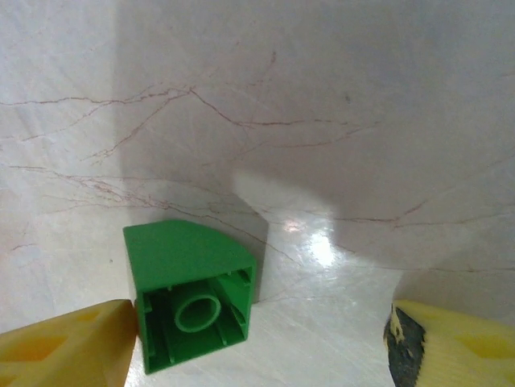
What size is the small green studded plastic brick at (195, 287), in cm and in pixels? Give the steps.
Actual size ≈ 3.8 cm
Edge pixels: (185, 221), (206, 353)
Size in the image = √((206 − 185)² + (353 − 221)²) = 134 px
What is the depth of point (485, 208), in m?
0.07
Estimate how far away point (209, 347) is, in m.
0.09
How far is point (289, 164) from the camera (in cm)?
7.8
